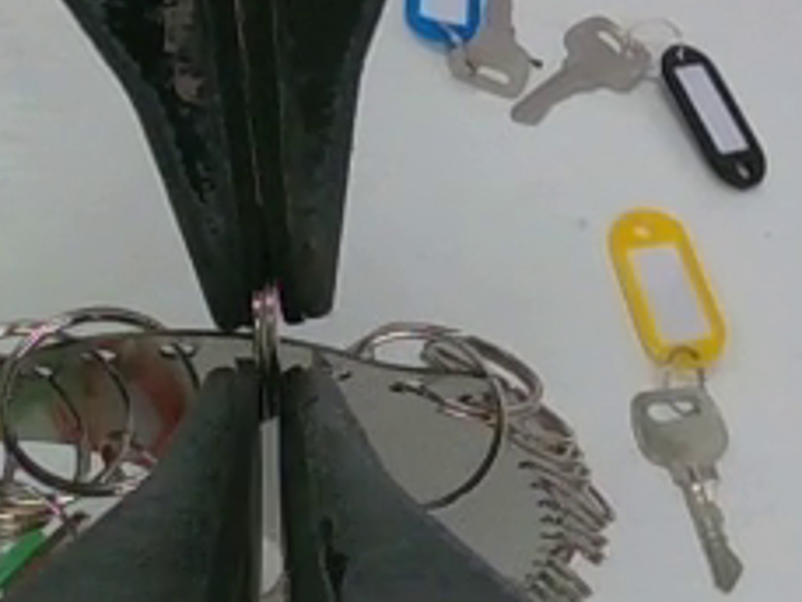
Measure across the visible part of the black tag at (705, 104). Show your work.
Actual span ≈ 4.8 cm
Opposite edges: (672, 45), (751, 186)
Apparent span = √((751 − 672)² + (186 − 45)²) = 162 px
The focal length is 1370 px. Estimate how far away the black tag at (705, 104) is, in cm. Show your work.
Distance = focal length × actual span ÷ apparent span = 1370 × 4.8 ÷ 162 = 40.6 cm
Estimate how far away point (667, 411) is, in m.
0.351
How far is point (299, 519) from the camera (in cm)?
10.0
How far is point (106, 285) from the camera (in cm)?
33.3
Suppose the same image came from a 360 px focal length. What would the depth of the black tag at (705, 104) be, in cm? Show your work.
Distance = focal length × actual span ÷ apparent span = 360 × 4.8 ÷ 162 = 10.7 cm
